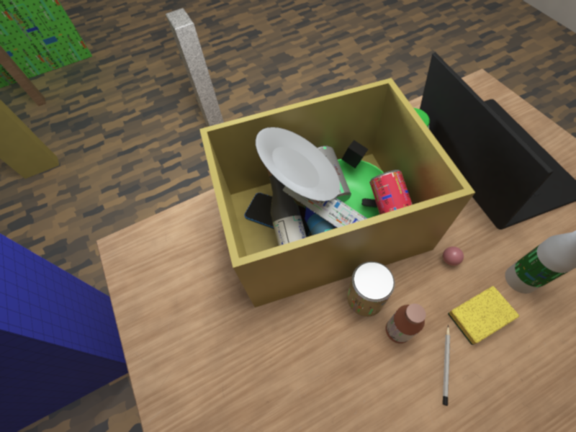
The sponge seen at (483,315) is at a depth of sixty-three centimetres.
From where the picture was taken, the ball seen at (453,255) is about sixty-eight centimetres away.
The segment joining the sponge seen at (483,315) and the bottle seen at (405,322) has a length of nineteen centimetres.
In the real scene, the ball seen at (453,255) and the laptop seen at (492,151) are separated by twenty-two centimetres, point to point.
The distance of the spot at (351,217) from the spot at (24,414) is about one hundred forty-three centimetres.
